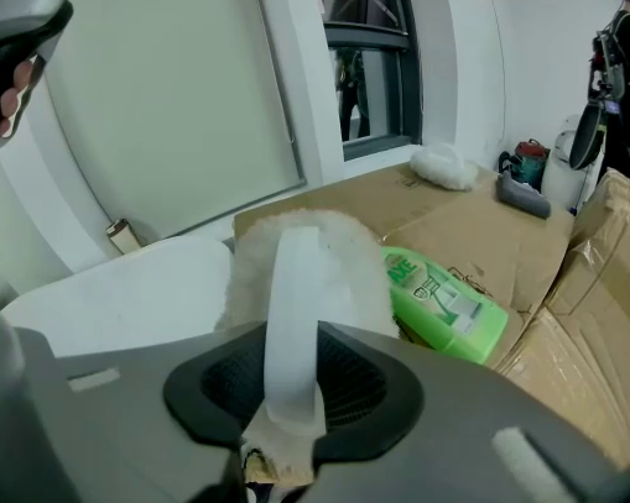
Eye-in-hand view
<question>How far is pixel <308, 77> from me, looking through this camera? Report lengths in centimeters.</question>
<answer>39.8</answer>
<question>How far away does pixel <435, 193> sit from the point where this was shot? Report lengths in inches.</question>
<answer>15.1</answer>
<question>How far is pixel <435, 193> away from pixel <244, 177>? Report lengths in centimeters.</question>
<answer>62.0</answer>
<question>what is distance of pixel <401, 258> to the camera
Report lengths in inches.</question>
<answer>9.3</answer>
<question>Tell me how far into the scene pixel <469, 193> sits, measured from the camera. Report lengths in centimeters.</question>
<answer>36.1</answer>
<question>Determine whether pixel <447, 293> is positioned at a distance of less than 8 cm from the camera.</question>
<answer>No.</answer>
